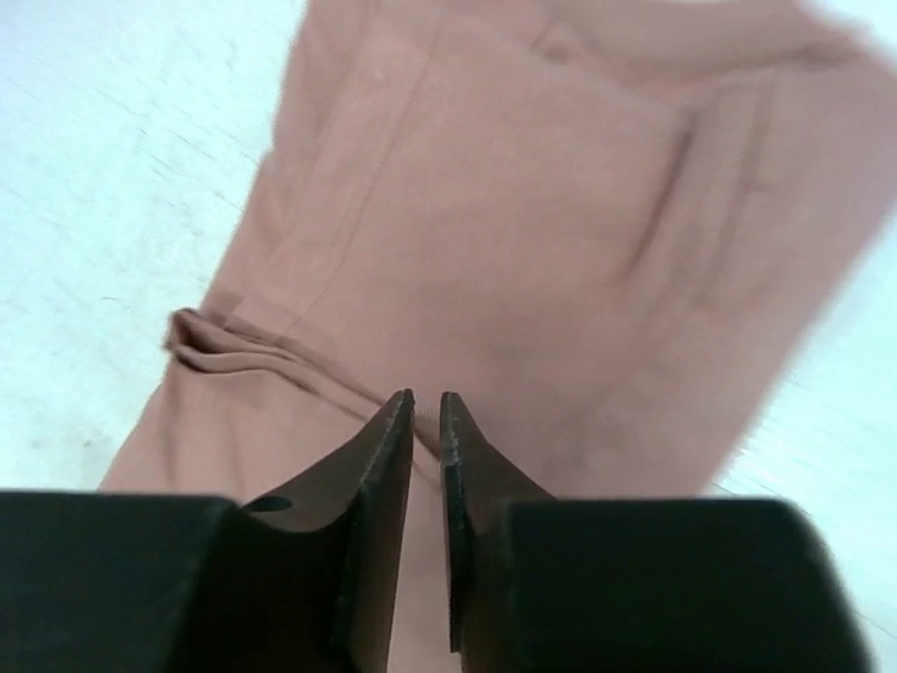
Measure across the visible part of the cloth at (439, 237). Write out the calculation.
True size ≈ 23.0 cm
Opposite edges: (274, 133), (743, 429)
Size in pixels = √((743 − 274)² + (429 − 133)²) = 555 px
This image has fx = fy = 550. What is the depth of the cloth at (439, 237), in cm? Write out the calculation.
Depth = focal length × true size / size in pixels = 550 × 23.0 / 555 = 22.8 cm
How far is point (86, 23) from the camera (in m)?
0.273
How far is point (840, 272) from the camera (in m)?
0.195
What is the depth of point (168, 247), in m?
0.257
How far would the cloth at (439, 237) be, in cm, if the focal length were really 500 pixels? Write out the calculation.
Depth = focal length × true size / size in pixels = 500 × 23.0 / 555 = 20.7 cm
